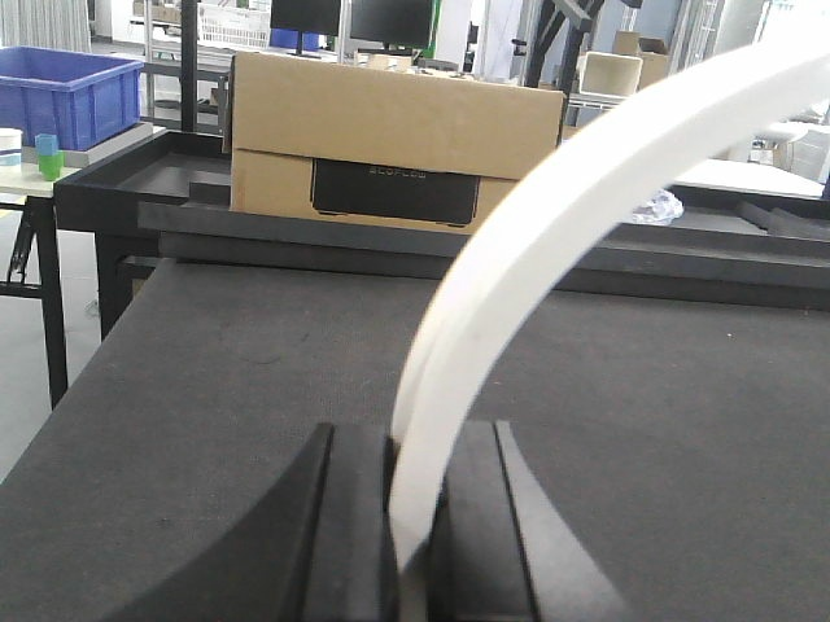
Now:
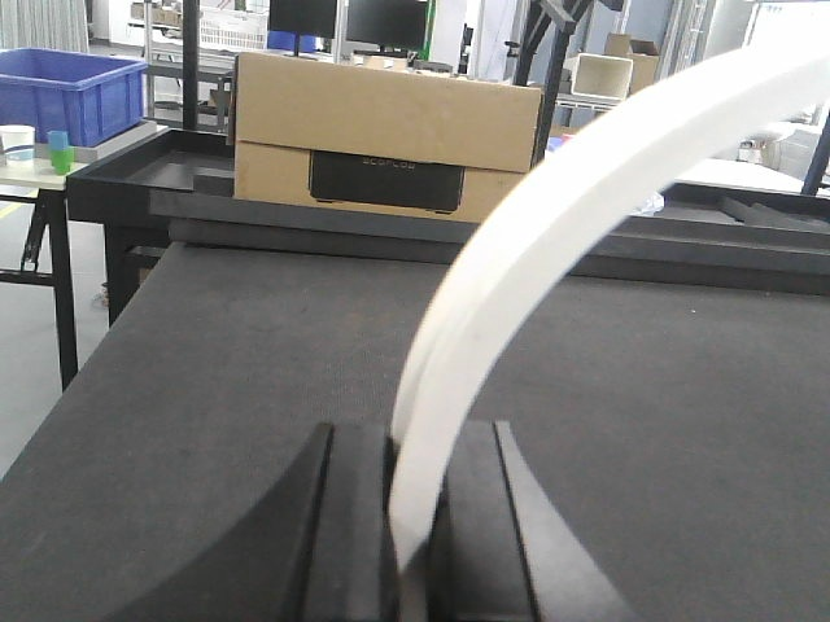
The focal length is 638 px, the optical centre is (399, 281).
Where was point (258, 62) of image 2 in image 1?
[256, 63]
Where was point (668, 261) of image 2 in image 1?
[698, 277]
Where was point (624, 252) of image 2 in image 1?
[651, 268]
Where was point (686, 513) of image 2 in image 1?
[746, 588]
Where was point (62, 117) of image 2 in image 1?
[53, 119]
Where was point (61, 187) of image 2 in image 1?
[49, 194]
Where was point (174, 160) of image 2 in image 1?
[172, 163]
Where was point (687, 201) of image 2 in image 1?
[705, 207]
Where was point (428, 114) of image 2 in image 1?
[441, 119]
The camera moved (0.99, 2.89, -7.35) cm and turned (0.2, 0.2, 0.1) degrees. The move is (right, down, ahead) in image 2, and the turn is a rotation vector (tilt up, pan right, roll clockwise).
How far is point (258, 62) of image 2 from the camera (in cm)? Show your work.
In image 1: (256, 63)
Lens distortion: small
With the camera's turn undone = (256, 63) rotated by (-0.2, -0.2, -0.1) degrees = (253, 66)
Shift in x = 253 - 258 = -5 px, too small to triangulate
Depth: about 89.8 cm
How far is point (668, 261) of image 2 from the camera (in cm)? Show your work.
In image 1: (698, 277)
Lens distortion: small
With the camera's turn undone = (698, 277) rotated by (-0.2, -0.2, -0.1) degrees = (695, 279)
Shift in x = 695 - 668 = 27 px
Pixels from centre = 695 - 399 = 296 px
Depth = (focal length * move right - pixels from centre * move ahead) / shift = (638 * 0.99 - 296 * (-7.35)) / 27 = (631.62 - (-2175.6)) / 27 = 2807.22 / 27 = 104.0 cm
